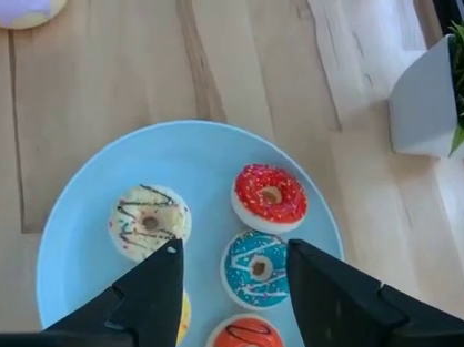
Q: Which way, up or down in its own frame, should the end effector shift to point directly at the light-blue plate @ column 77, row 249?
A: down
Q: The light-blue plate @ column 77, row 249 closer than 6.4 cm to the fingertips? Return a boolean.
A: false
